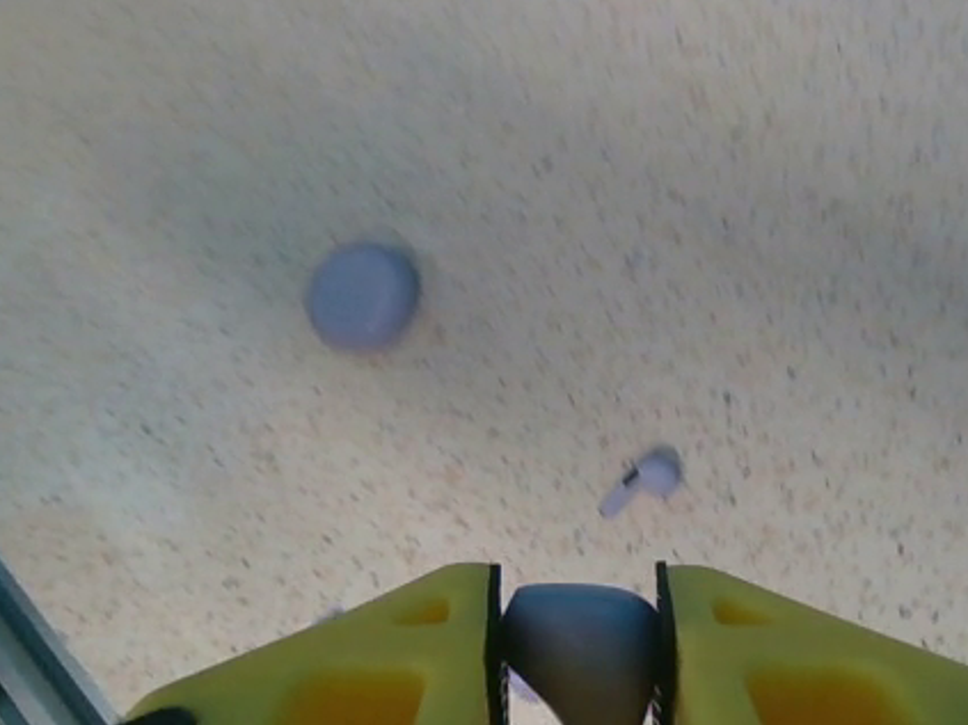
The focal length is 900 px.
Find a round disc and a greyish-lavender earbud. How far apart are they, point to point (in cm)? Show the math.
Round disc: pixel (365, 298), depth ≈ 38.9 cm
Greyish-lavender earbud: pixel (582, 650), depth ≈ 8.2 cm
Difference in the image plane ≈ 9.3 cm
Depth difference = 38.9 − 8.2 = 30.7 cm
Straight-line distance = √(difference in the image plane² + depth difference²) = √(9.3² + 30.7²) = 32.1 cm
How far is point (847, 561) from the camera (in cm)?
32.0
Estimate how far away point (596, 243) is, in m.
0.390
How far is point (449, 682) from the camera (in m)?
0.066
